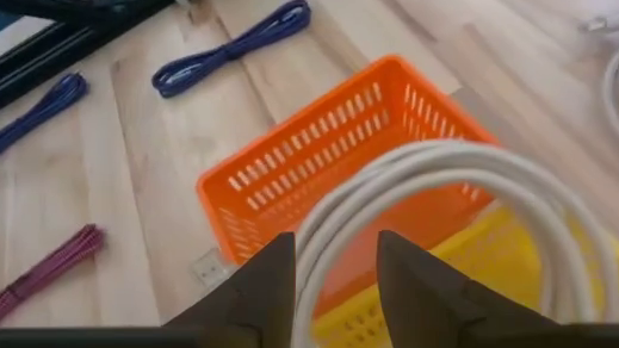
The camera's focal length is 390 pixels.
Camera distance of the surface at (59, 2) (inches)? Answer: It's roughly 16.4 inches from the lens.
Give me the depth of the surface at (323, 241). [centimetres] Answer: 15.3 centimetres from the camera.
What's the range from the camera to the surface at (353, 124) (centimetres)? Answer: The surface at (353, 124) sits about 26.7 centimetres away.
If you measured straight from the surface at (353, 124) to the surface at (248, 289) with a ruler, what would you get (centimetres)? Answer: It comes to 21.0 centimetres.
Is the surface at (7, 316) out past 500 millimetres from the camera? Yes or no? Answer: No.
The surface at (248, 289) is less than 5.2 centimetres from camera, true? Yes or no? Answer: No.
